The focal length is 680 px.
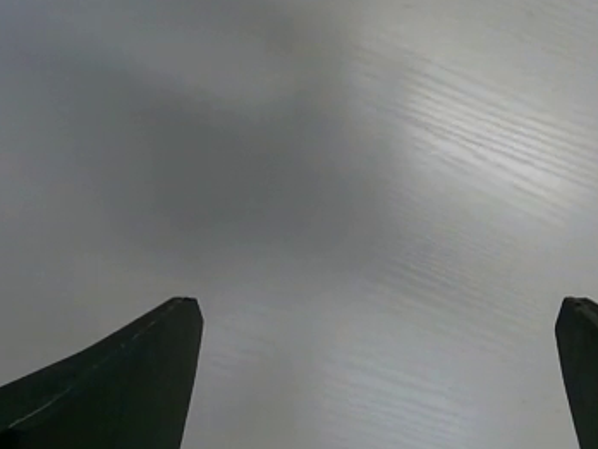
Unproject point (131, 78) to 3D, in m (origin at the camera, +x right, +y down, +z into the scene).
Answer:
(-0.064, -0.057, 0.273)

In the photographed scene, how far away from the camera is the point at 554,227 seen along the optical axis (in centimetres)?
28.2

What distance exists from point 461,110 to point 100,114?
14.4 centimetres

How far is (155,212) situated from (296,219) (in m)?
0.057

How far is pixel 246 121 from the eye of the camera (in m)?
0.276

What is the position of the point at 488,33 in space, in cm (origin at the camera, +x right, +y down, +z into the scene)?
(7.6, -7.7, 26.3)

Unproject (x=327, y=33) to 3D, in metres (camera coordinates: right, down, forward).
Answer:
(0.011, -0.075, 0.266)

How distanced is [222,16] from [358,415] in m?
0.180

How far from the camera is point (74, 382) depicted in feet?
0.330

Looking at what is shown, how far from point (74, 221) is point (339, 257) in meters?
0.109

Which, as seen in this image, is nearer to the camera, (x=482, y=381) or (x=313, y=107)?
(x=313, y=107)

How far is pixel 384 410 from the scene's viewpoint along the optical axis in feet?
1.001

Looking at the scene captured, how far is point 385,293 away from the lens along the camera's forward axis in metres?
0.291

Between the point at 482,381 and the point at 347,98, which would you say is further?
the point at 482,381

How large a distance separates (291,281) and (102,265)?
78 mm

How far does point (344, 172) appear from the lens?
0.917ft

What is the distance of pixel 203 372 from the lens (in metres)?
0.303

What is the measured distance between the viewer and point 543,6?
0.260 meters

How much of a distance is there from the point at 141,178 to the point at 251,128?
0.160ft

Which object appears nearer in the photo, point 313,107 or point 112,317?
point 313,107

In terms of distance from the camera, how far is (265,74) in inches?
10.67
